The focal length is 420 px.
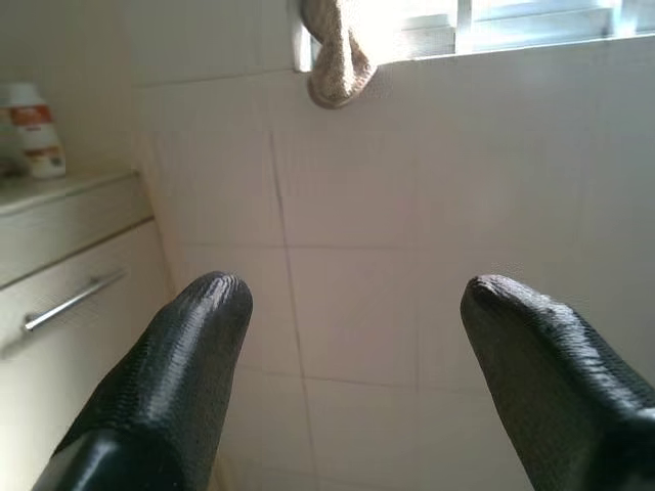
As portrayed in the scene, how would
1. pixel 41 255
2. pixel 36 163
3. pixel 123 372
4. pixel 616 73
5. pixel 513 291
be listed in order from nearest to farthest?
1. pixel 123 372
2. pixel 513 291
3. pixel 616 73
4. pixel 41 255
5. pixel 36 163

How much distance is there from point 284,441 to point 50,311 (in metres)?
0.506

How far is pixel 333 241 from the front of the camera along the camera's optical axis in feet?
2.029

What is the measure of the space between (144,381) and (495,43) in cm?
60.0

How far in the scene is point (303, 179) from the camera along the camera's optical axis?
23.32 inches

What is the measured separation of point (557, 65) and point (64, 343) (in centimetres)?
69.7

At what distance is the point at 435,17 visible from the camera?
54.1 cm

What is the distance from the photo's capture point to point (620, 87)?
0.442 metres

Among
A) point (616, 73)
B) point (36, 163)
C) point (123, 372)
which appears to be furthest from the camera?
point (36, 163)

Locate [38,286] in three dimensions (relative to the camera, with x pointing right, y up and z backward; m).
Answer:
(-0.364, -0.053, -0.515)

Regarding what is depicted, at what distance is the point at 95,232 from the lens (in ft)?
1.948

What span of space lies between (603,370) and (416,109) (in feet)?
1.601

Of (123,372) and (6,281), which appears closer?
(123,372)

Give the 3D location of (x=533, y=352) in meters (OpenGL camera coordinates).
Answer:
(0.035, -0.019, -0.071)

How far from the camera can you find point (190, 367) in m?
0.065

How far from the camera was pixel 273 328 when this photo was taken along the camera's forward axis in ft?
2.367

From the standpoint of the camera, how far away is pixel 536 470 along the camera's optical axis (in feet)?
0.233

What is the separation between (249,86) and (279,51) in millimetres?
64

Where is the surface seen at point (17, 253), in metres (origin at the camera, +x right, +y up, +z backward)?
(-0.370, -0.010, -0.489)

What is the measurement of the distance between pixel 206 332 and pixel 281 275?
1.978 ft

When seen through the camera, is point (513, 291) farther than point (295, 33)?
No

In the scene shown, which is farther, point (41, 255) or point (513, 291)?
point (41, 255)

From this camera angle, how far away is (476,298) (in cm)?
9.3
